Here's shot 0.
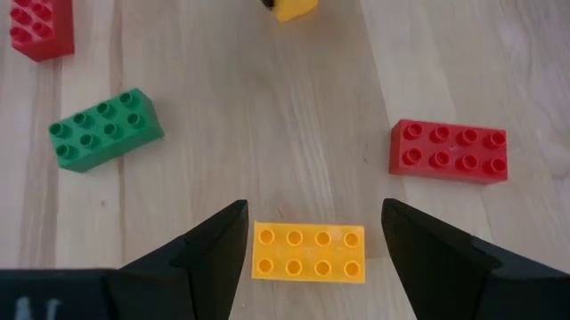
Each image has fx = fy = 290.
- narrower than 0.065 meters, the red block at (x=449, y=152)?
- Yep
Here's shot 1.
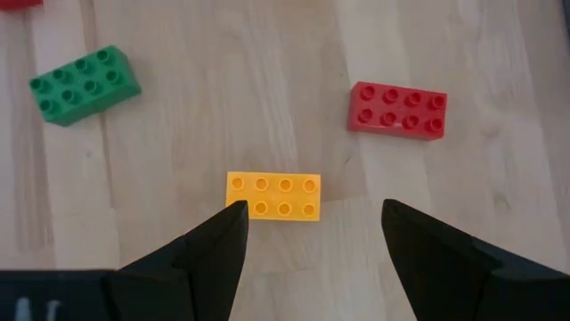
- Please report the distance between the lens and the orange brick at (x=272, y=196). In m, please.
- 0.191 meters.
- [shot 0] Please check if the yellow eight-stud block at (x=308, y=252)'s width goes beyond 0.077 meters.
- Nope
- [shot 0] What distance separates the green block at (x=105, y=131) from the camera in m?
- Depth: 0.182 meters.
